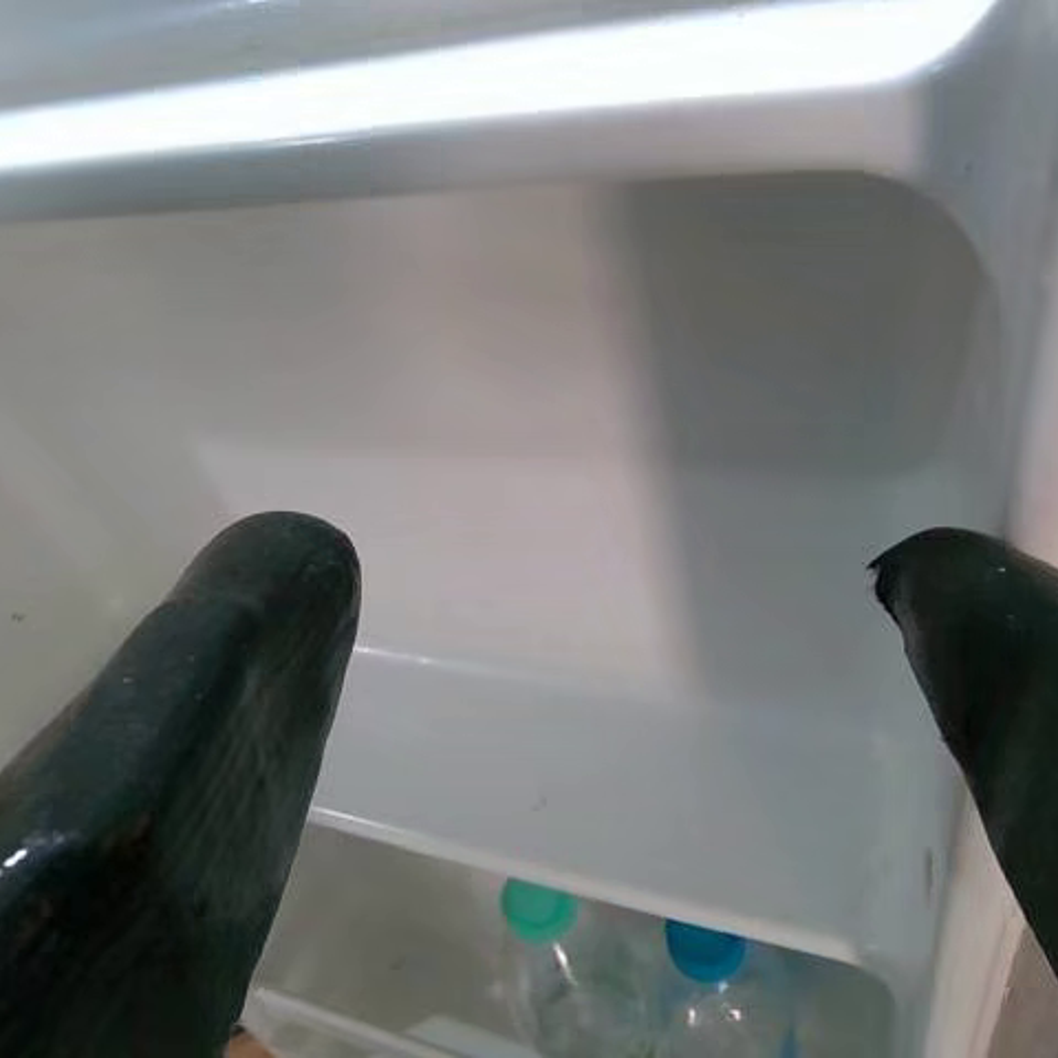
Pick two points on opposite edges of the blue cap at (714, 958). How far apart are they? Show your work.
Actual size ~ 2.8 cm
Endpoints: (669, 947), (742, 965)
Size in pixels = sqrt((742 - 669)**2 + (965 - 947)**2) = 75 px
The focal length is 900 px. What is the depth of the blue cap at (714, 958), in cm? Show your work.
Depth = focal length * actual size / size in pixels = 900 * 2.8 / 75 = 33.6 cm
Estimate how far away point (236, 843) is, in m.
0.07
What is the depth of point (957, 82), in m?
0.08
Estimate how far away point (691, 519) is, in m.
0.23
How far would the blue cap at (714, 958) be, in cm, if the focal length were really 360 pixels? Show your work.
Depth = focal length * actual size / size in pixels = 360 * 2.8 / 75 = 13.4 cm
